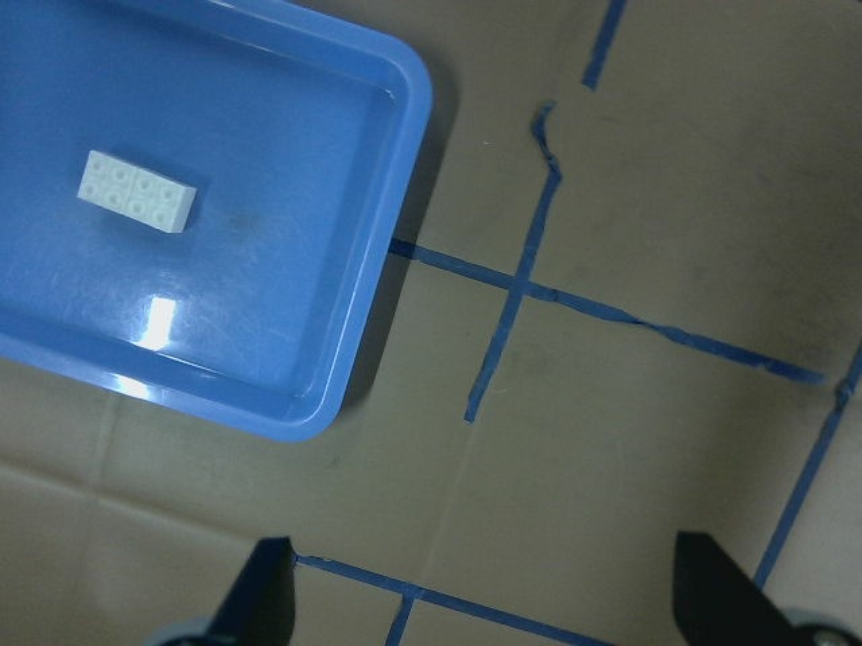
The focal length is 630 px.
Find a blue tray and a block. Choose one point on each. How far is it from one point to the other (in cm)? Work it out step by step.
Blue tray: pixel (283, 108), depth ≈ 40.7 cm
Block: pixel (121, 187), depth ≈ 40.0 cm
Difference in the image plane ≈ 11.5 cm
Depth difference = 40.7 - 40.0 = 0.7 cm
Distance = √(difference in the image plane² + depth difference²) = √(11.5² + 0.7²) = 11.5 cm
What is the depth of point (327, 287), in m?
0.426
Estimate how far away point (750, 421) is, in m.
0.431
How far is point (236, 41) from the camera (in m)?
0.400
